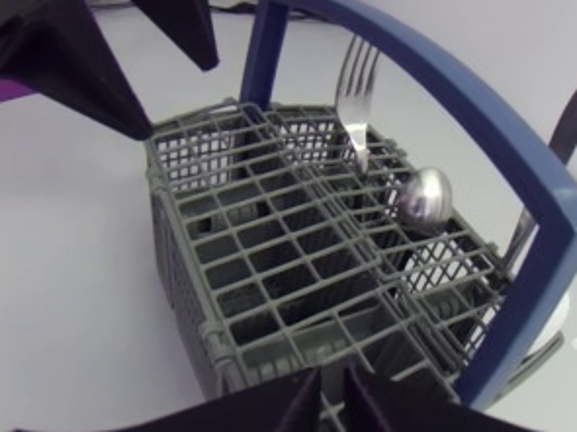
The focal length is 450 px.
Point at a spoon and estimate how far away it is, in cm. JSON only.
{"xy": [423, 194], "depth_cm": 21.1}
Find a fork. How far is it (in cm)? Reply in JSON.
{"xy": [356, 69], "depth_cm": 21.7}
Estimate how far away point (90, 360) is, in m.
0.254
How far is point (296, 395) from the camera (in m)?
0.076
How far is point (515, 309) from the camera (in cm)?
11.9
